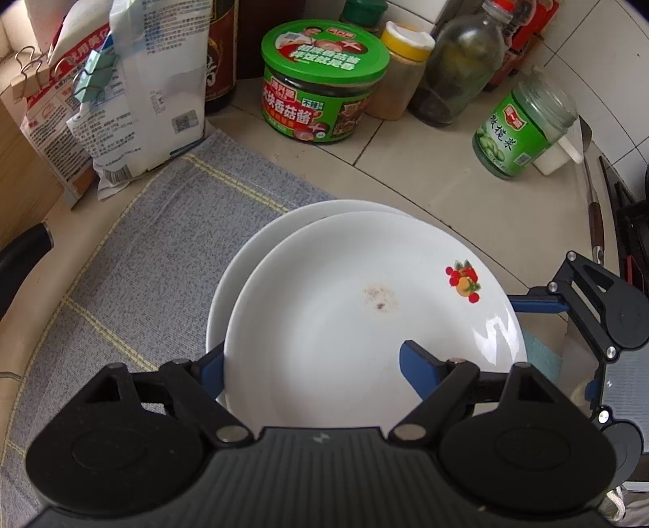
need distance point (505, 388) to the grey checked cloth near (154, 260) About 213 millimeters
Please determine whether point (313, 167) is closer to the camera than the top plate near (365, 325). Nope
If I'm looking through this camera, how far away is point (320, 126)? About 226 millimeters
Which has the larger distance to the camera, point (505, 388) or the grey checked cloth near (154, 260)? The grey checked cloth near (154, 260)
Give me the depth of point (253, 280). About 140 millimeters
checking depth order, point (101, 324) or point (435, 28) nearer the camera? Point (101, 324)
